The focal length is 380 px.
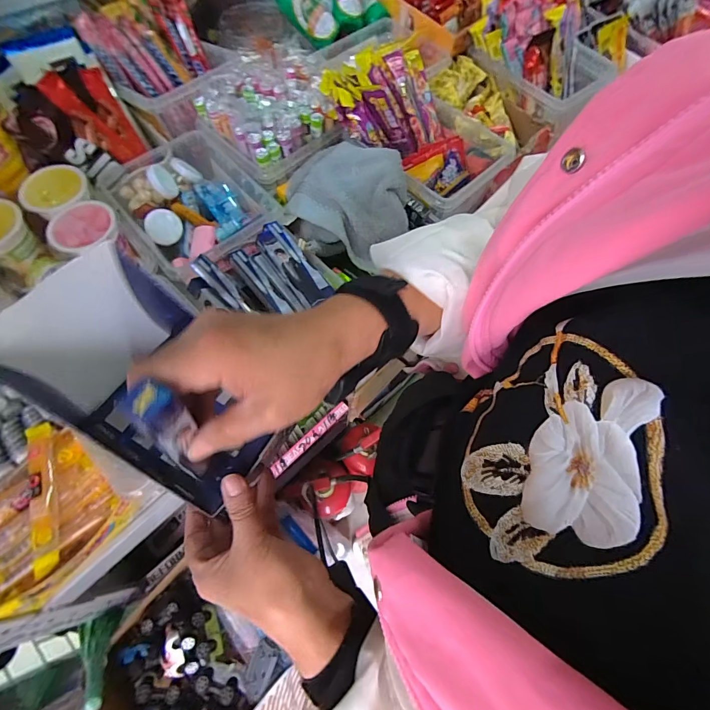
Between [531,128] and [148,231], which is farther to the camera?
[531,128]

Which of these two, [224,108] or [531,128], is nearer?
[224,108]

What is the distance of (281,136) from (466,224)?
32.6 centimetres

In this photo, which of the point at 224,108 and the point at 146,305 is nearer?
the point at 146,305

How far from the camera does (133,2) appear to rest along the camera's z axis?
54.2cm

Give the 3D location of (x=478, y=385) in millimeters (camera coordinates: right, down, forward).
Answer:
(95, 23, 296)

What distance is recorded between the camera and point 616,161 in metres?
0.162

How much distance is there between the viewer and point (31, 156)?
473mm

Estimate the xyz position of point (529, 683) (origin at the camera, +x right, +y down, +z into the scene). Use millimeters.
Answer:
(55, 104, 121)

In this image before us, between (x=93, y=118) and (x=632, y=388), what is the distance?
616 millimetres

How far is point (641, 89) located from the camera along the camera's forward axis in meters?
0.160

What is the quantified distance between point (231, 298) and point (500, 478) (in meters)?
0.338

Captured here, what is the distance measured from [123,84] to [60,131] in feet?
0.515

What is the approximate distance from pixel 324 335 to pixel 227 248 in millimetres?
294

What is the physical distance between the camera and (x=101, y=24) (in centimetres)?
52.2

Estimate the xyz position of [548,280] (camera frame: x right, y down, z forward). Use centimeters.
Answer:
(8.6, -3.4, 17.2)

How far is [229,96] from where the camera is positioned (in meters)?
0.506

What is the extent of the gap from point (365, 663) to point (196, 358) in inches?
8.48

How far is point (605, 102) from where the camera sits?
16.9cm

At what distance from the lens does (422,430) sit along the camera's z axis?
0.345 meters

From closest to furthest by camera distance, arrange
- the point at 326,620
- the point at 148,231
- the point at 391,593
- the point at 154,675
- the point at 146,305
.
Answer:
the point at 391,593
the point at 326,620
the point at 146,305
the point at 148,231
the point at 154,675

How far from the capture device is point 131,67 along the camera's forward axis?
0.555 meters

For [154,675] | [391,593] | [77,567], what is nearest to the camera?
[391,593]
